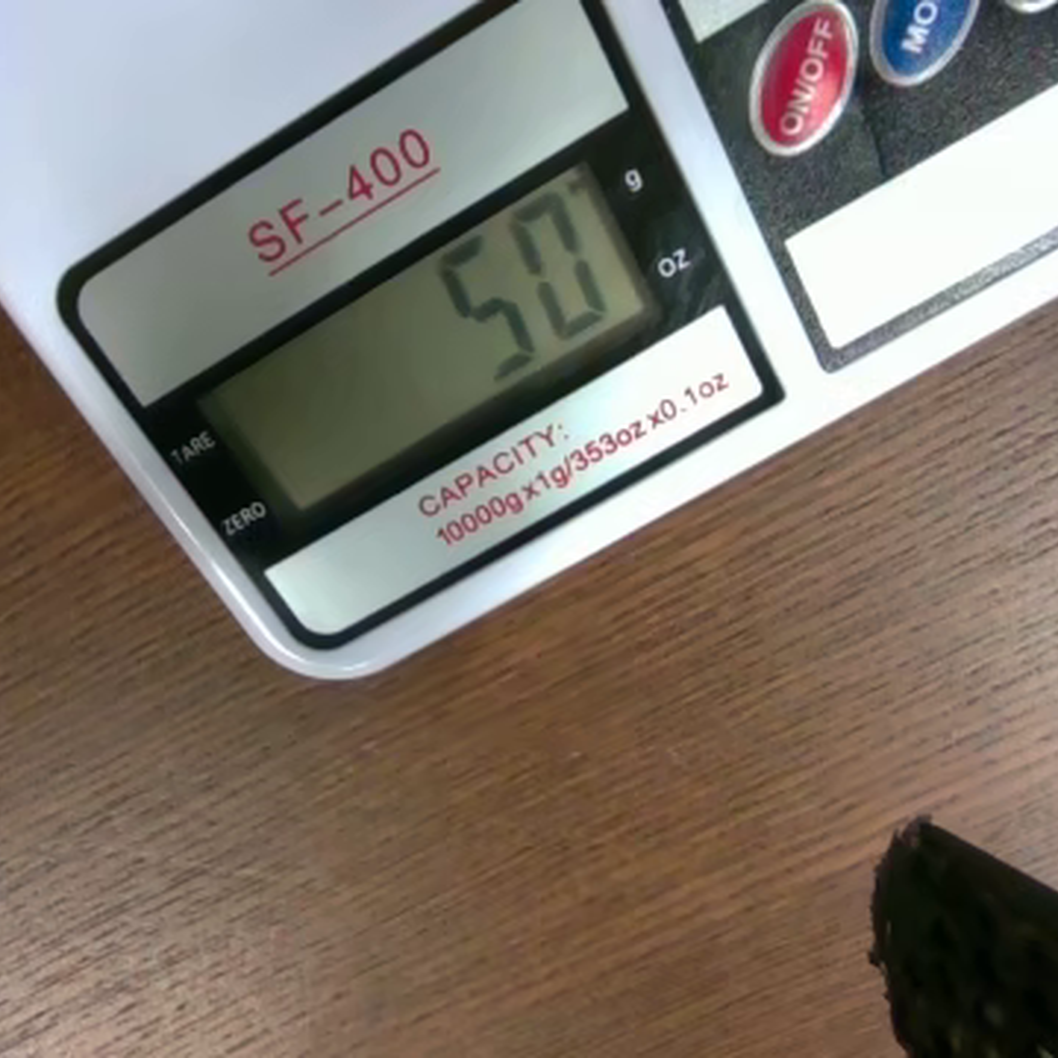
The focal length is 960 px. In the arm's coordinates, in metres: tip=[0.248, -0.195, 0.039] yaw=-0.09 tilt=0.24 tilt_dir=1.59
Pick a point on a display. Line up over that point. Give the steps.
Display: at (527, 295)
Where the gripper would land: (452, 687)
Offset right in the picture: about 0.009 m
Offset up in the picture: about 0.057 m
Picture right, in the arm's axes = (cos(yaw), sin(yaw)) = (cos(-0.09), sin(-0.09)) = (0.996, -0.090)
Picture up, in the arm's axes = (-sin(yaw), cos(yaw)) = (0.090, 0.996)
Move = offset right * picture right + offset up * picture up = 0.009 * (0.996, -0.090) + 0.057 * (0.090, 0.996) = (0.014, 0.056) m
Goal = tip + move = (0.248, -0.195) + (0.014, 0.056) = (0.262, -0.139) m
Distance to move = sqrt(0.014^2 + 0.056^2) = 0.058 m
Lined up already (within 0.02 m)? 0.058 >= 0.02, so no
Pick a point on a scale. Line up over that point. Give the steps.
Scale: at (451, 265)
Where the gripper would land: (452, 687)
Offset right in the picture: about 0.000 m
Offset up in the picture: about 0.060 m
Picture right, in the arm's axes = (cos(yaw), sin(yaw)) = (cos(-0.09), sin(-0.09)) = (0.996, -0.090)
Picture up, in the arm's axes = (-sin(yaw), cos(yaw)) = (0.090, 0.996)
Move = offset right * picture right + offset up * picture up = 0.000 * (0.996, -0.090) + 0.060 * (0.090, 0.996) = (0.005, 0.060) m
Goal = tip + move = (0.248, -0.195) + (0.005, 0.060) = (0.253, -0.135) m
Distance to move = sqrt(0.005^2 + 0.060^2) = 0.060 m
Lined up already (within 0.02 m)? 0.060 >= 0.02, so no
